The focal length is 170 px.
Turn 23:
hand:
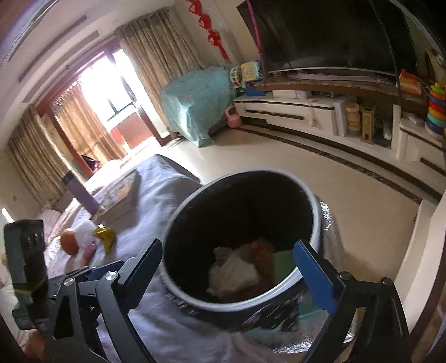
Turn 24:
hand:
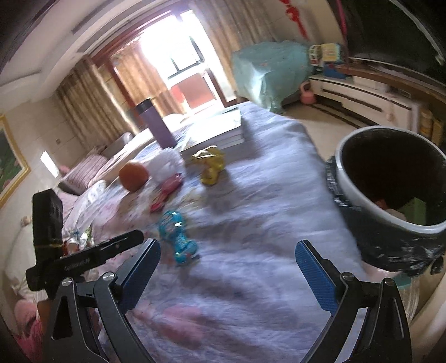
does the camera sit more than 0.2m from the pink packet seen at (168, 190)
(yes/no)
yes

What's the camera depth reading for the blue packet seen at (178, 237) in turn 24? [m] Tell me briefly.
Around 0.213m.

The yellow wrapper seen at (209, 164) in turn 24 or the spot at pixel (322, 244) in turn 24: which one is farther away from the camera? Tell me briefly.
The yellow wrapper seen at (209, 164) in turn 24.

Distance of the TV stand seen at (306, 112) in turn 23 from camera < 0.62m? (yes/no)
no

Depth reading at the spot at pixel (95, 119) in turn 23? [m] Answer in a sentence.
Its depth is about 2.540m.

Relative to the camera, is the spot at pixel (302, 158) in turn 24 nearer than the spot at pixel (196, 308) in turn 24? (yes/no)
no

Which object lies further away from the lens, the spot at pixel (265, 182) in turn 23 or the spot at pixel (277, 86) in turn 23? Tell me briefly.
Probably the spot at pixel (277, 86) in turn 23.

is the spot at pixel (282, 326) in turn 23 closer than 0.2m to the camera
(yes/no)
yes

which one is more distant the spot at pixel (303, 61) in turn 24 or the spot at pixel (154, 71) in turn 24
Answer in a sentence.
That would be the spot at pixel (154, 71) in turn 24.

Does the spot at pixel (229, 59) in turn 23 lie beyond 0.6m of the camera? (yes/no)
yes

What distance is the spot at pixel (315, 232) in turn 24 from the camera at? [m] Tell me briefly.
Maybe 0.145m.

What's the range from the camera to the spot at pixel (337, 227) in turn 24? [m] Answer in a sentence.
The camera is 0.138m from the spot at pixel (337, 227) in turn 24.

